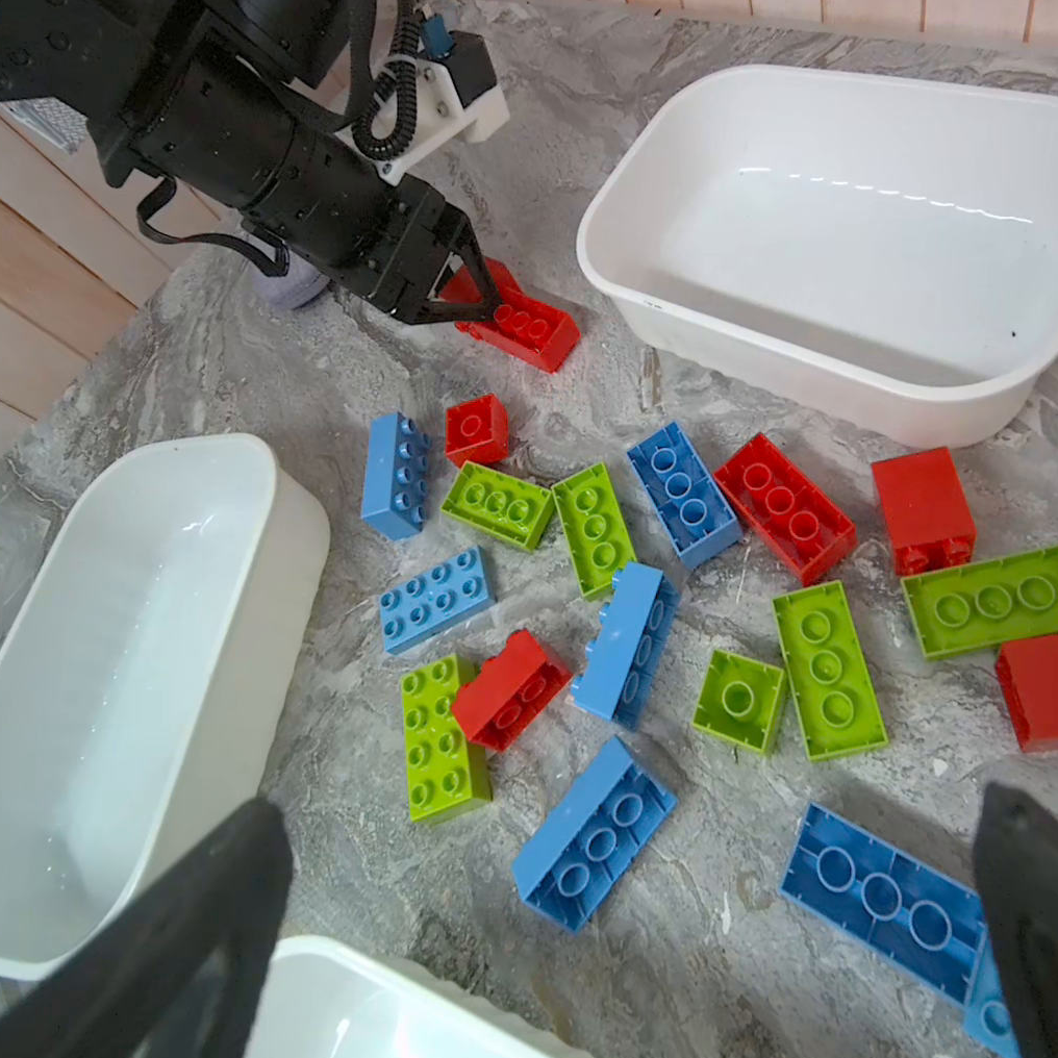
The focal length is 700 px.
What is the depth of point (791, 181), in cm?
43.1
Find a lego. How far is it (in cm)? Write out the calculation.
Location: (602, 824)
Endpoints: (553, 808), (630, 865)
Size in pixels = √((630 − 553)² + (865 − 808)²) = 96 px
Real size ≈ 4.0 cm
Depth = focal length × real size / size in pixels = 700 × 4.0 / 96 = 29.2 cm
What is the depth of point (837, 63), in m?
0.478
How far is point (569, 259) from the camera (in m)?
0.478
